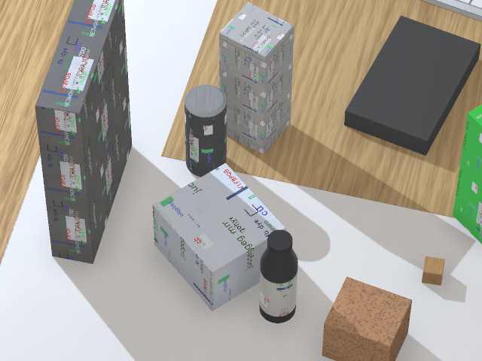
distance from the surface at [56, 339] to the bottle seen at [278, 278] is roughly 0.3 m
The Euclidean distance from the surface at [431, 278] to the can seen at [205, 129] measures 0.3 m.
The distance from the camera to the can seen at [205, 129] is 2.6 m.
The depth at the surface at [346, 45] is 2.8 m.
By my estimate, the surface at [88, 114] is 2.4 m from the camera.
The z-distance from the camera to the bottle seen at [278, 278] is 2.5 m.
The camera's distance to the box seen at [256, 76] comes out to 2.6 m.
